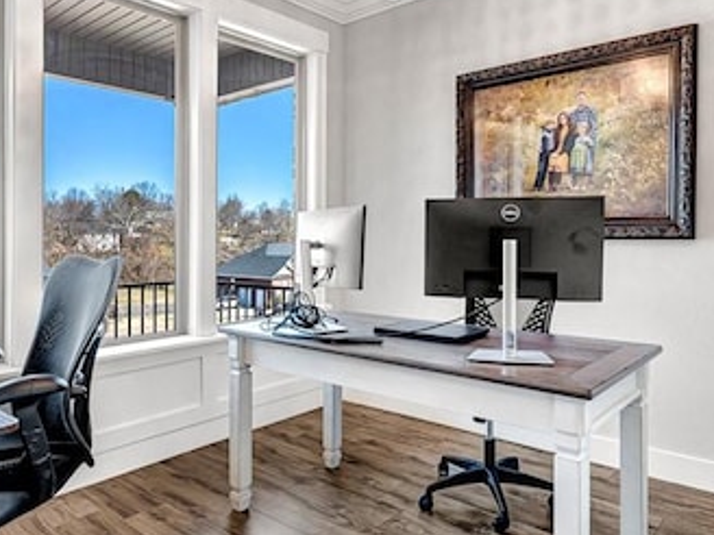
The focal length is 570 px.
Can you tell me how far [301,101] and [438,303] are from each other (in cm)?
174

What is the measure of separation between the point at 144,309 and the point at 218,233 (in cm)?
64

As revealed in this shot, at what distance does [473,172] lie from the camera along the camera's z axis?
348cm

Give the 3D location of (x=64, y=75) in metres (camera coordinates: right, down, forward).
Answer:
(-1.49, -0.99, 2.85)

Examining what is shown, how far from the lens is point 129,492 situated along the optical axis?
8.90 feet

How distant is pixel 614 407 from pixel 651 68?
188 centimetres

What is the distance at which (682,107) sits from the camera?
273 centimetres

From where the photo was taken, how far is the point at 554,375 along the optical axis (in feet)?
5.48

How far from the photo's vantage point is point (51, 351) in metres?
1.91

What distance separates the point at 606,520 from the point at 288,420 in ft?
6.55

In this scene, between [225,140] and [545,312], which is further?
[225,140]

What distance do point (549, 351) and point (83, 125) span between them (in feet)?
8.24

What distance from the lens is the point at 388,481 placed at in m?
2.85

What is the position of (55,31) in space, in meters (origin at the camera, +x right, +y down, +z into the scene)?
(-1.52, -1.19, 2.81)

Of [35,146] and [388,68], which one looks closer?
[35,146]

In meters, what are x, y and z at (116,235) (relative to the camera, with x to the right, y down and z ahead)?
(-1.31, -0.18, 3.09)

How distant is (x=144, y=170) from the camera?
10.5 ft

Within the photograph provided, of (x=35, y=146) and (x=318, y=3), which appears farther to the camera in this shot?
(x=318, y=3)

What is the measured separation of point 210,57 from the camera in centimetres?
328

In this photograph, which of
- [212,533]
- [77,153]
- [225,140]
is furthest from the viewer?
[225,140]

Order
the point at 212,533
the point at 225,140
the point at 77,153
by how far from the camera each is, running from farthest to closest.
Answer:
the point at 225,140, the point at 77,153, the point at 212,533

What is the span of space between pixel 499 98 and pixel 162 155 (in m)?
2.00

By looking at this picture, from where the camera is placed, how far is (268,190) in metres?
3.89
